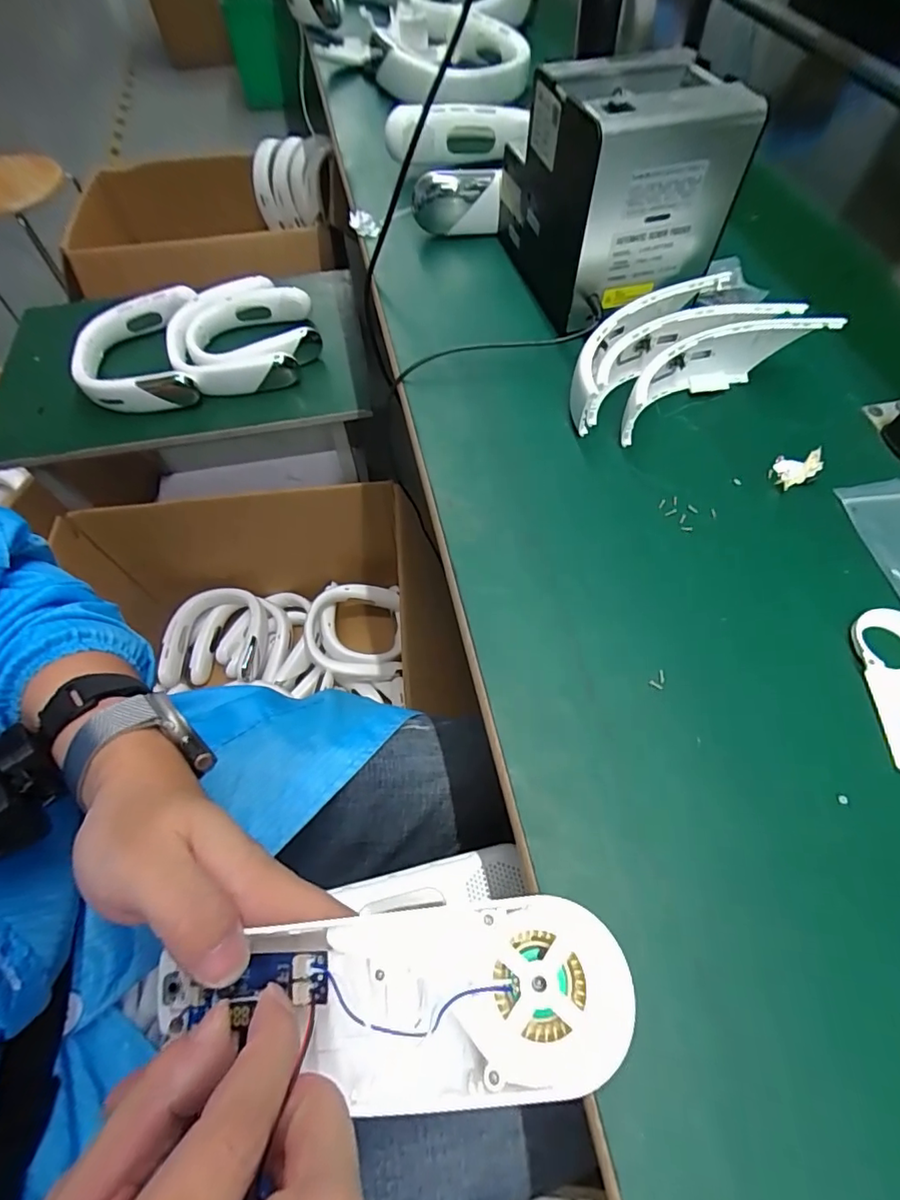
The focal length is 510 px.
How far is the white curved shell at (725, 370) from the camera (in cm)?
39.3
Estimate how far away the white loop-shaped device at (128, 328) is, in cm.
82.6
